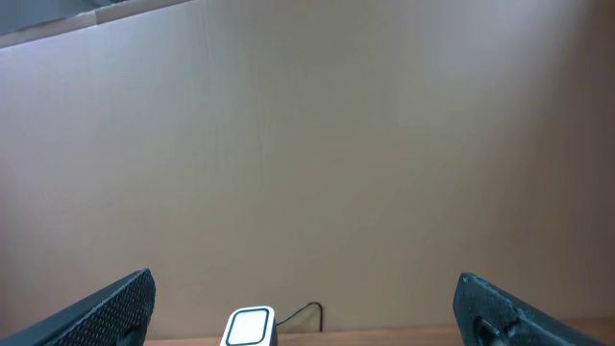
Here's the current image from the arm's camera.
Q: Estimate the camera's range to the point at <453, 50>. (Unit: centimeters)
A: Approximately 56.5 cm.
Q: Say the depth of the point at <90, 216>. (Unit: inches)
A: 29.2 in or so.
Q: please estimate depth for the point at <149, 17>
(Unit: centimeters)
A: Approximately 68.0 cm.
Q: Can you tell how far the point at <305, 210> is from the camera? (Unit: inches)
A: Its depth is about 25.2 in.
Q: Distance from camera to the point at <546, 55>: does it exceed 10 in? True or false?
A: true
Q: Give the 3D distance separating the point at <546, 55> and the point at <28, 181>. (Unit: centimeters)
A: My estimate is 115.7 cm.
